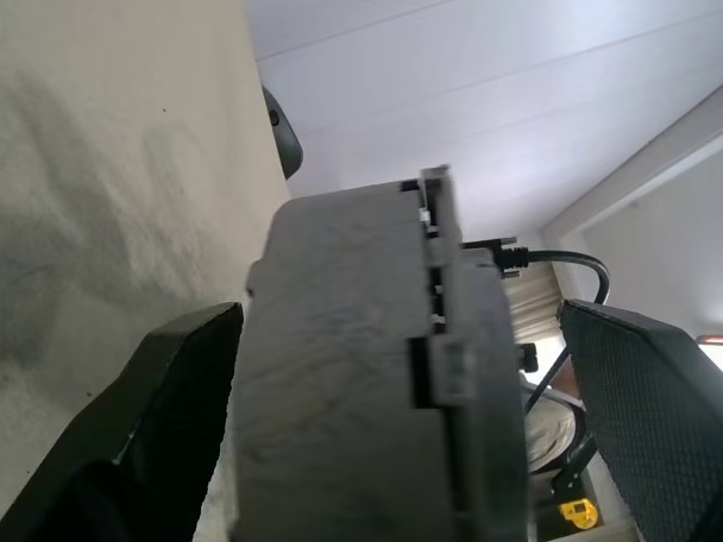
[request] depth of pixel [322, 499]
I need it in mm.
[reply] I'd estimate 64 millimetres.
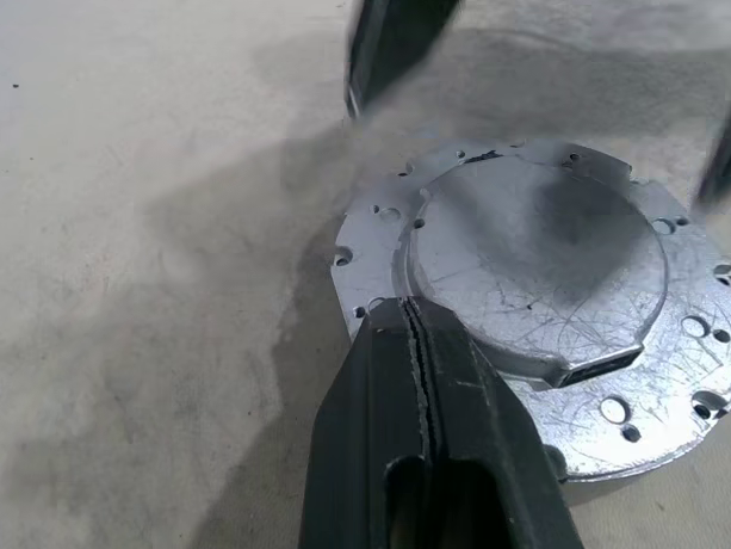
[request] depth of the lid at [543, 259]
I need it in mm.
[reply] I'd estimate 104 millimetres.
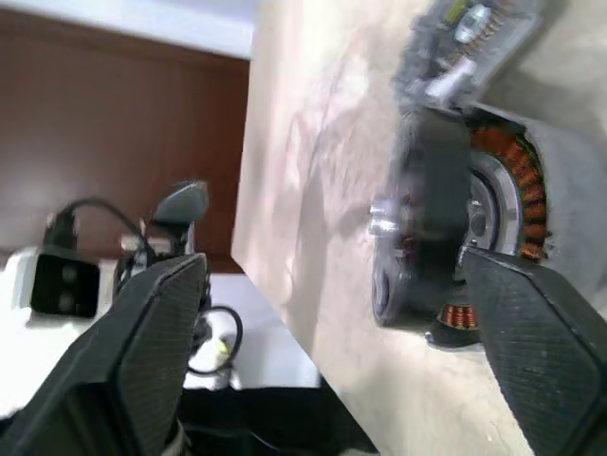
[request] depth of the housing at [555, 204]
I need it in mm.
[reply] I'd estimate 108 millimetres.
